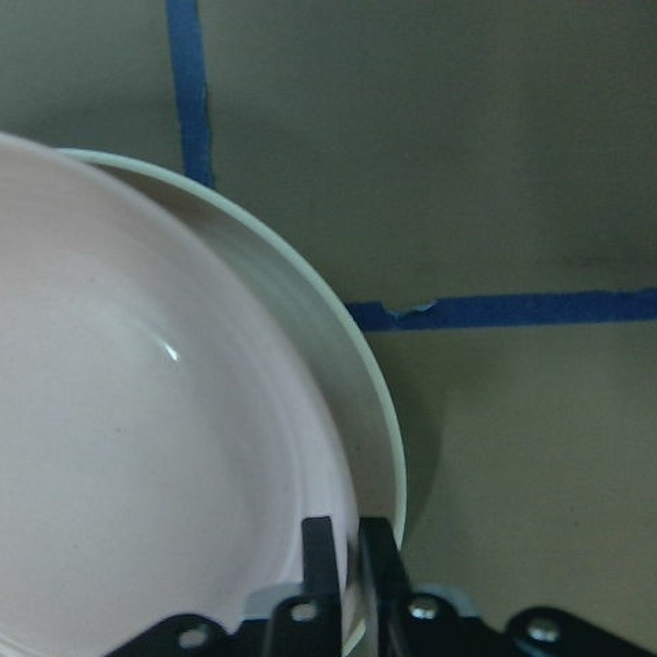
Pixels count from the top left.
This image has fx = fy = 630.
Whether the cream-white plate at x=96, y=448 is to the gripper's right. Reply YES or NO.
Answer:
NO
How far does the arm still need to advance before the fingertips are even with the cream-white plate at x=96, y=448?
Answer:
approx. 1.6 in
